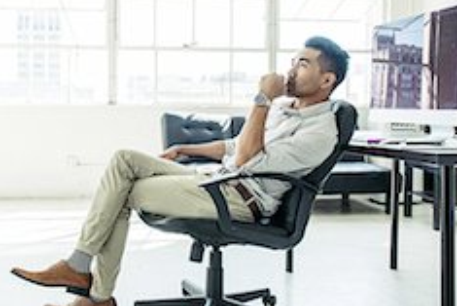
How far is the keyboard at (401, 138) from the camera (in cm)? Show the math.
Edges: (352, 136), (450, 136)
True span ~ 39.1 cm
Span in the image = 450 - 352 = 98 px
Focal length ~ 640 px
Depth = focal length * true span / span in the image = 640 * 39.1 / 98 = 255.3 cm
